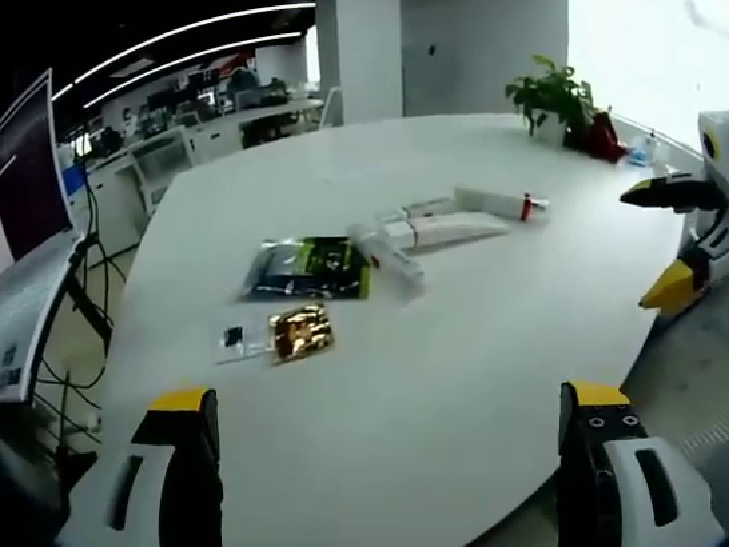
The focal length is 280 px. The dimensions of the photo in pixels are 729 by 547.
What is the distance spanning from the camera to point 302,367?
0.812ft

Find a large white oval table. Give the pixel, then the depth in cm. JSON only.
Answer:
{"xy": [517, 339], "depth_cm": 24.3}

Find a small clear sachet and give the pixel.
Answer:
(236, 338)

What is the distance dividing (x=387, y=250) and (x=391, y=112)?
9.903 feet

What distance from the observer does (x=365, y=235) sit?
0.35 m

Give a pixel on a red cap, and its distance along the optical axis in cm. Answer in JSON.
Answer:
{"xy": [528, 208], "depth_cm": 38.5}

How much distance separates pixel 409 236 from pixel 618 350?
0.29m

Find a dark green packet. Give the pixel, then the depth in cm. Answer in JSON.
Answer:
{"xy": [306, 268], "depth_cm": 35.1}

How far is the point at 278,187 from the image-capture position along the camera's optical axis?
58.7cm

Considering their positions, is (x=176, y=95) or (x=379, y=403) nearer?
(x=379, y=403)

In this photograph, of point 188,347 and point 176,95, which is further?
point 176,95

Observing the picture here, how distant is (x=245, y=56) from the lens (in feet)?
12.13

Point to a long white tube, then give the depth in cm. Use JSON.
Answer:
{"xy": [447, 230], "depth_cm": 36.1}

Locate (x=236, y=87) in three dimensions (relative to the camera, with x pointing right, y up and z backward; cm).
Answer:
(-196.5, 269.4, -320.2)

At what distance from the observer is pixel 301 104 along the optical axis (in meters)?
2.33

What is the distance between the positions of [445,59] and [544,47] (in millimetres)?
1295

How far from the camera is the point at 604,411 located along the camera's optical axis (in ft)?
0.21

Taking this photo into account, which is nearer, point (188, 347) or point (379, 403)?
point (379, 403)

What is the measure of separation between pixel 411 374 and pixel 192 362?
22.6cm

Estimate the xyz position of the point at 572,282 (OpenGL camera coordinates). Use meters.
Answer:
(0.261, -0.015, -0.288)

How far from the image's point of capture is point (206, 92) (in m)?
3.53

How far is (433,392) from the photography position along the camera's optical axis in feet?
0.71

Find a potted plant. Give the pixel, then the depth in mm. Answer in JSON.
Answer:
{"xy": [554, 96], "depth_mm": 680}
